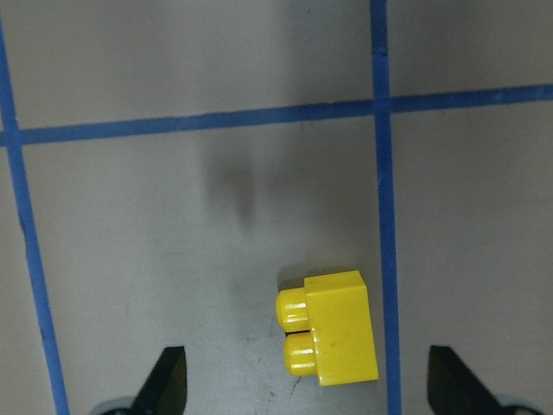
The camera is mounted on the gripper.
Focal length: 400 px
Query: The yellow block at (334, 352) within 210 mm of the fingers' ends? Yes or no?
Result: yes
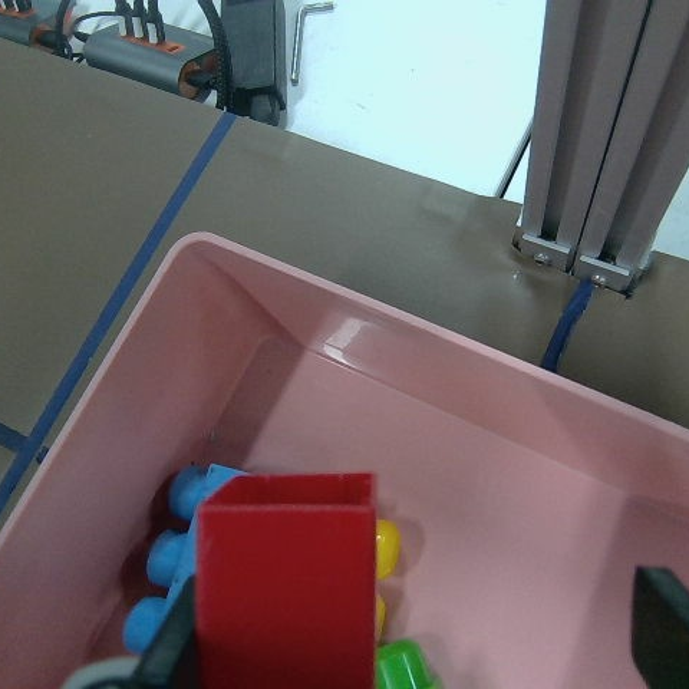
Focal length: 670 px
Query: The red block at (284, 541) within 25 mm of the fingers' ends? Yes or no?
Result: no
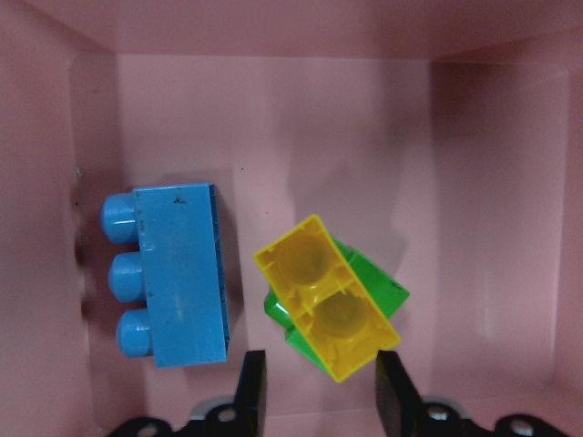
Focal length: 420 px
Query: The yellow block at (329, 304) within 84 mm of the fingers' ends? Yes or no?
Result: yes
